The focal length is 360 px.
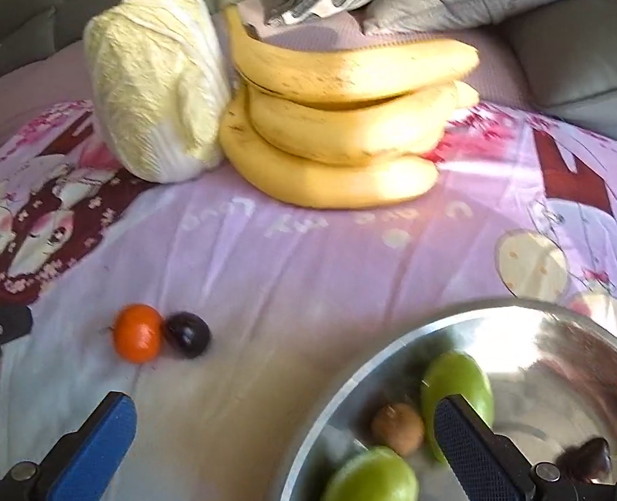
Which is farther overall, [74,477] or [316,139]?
[316,139]

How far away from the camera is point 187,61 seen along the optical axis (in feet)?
0.670

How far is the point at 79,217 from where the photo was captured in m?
0.295

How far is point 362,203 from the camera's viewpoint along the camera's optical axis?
26.0 centimetres

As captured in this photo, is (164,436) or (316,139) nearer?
(164,436)

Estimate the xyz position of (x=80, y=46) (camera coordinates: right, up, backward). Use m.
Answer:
(-0.733, 0.715, -0.883)

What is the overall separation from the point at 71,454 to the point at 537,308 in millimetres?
209

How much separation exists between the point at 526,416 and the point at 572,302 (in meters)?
0.083

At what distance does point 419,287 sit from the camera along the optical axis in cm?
21.2

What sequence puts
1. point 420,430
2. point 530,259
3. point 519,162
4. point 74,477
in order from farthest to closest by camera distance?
1. point 519,162
2. point 530,259
3. point 420,430
4. point 74,477

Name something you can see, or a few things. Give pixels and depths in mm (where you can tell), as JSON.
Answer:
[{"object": "napa cabbage", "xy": [154, 82], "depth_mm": 201}, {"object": "dark plum", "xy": [188, 335], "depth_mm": 192}, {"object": "steel bowl", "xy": [567, 321], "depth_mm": 158}, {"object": "orange mandarin", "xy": [137, 333], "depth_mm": 186}, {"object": "small brown fruit", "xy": [398, 427], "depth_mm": 151}, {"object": "dark cherry", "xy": [585, 458]}]

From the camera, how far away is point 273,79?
227 mm

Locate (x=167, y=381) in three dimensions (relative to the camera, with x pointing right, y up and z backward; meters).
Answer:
(-0.084, -0.077, -0.192)

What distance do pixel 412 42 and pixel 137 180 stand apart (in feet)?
0.880

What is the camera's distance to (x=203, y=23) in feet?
0.667

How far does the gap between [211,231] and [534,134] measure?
33.4 centimetres

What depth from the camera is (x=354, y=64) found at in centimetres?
21.9

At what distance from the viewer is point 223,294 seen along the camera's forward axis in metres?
0.226
